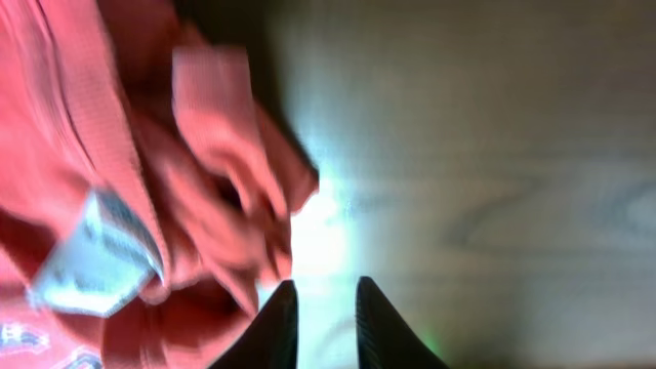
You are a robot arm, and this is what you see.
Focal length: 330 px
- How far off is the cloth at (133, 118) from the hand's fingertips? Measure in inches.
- Roughly 3.3 inches
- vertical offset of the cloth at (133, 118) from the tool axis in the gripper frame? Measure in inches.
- Up 1.8 inches
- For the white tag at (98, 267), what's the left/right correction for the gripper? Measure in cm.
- Left 8.4 centimetres
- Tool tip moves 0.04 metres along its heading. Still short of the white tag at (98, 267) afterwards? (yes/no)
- No
